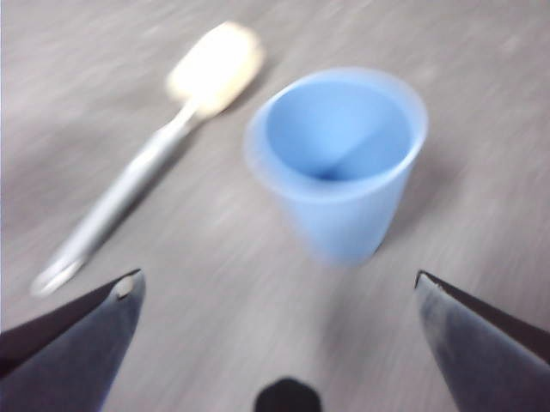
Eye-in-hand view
<question>Suppose the gripper slides to the right. Is it moving toward the handle at column 107, row 210? Format: JSON</question>
<answer>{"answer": false}</answer>
<question>Which direction on screen, down or up, brings the cup at column 335, row 142 to the handle at column 107, row 210? Format: JSON</question>
<answer>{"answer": "down"}</answer>
<question>Which horizontal direction does the handle at column 107, row 210 take toward the cup at column 335, row 142 in this image, right or left? Format: JSON</question>
<answer>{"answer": "right"}</answer>
<question>Would a 28 centimeters advance of the gripper leave its fingertips short of the spot where they're even with the handle at column 107, row 210? Format: JSON</question>
<answer>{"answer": false}</answer>
